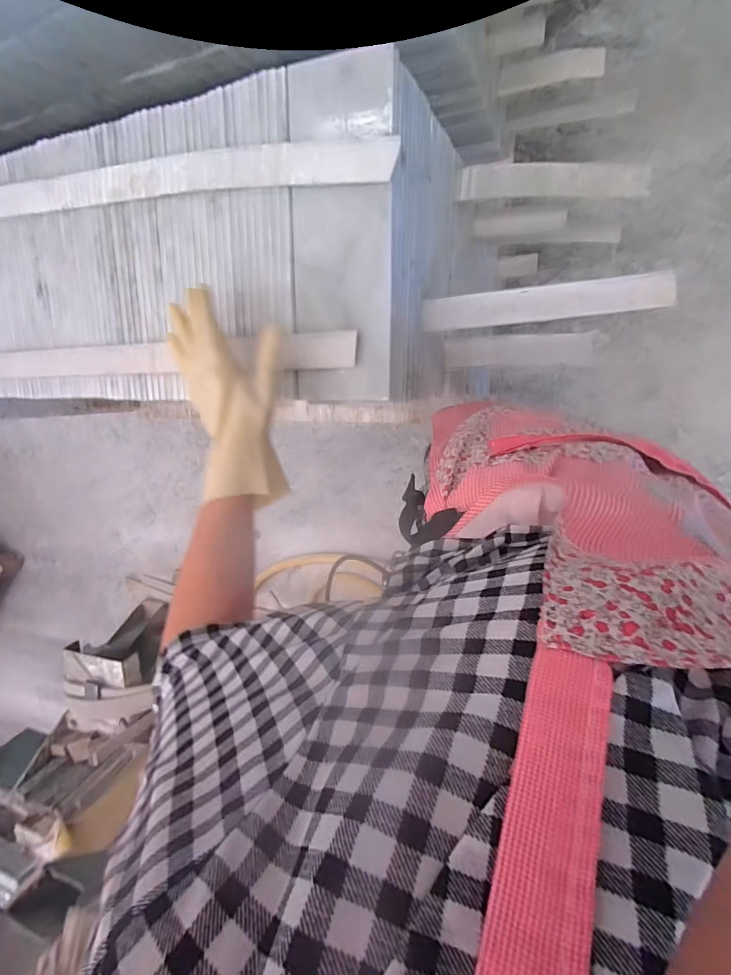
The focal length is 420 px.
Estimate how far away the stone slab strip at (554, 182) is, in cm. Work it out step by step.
Edge pixels: (459, 183), (650, 180)
Physical size ≈ 23.9 cm
Size in pixels = √((650 − 459)² + (183 − 180)²) = 191 px
Depth = focal length × physical size / size in pixels = 420 × 23.9 / 191 = 52.6 cm
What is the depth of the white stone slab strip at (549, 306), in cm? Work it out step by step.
Edge pixels: (422, 317), (677, 288)
Physical size ≈ 28.2 cm
Size in pixels = √((677 − 422)² + (317 − 288)²) = 257 px
Depth = focal length × physical size / size in pixels = 420 × 28.2 / 257 = 46.1 cm
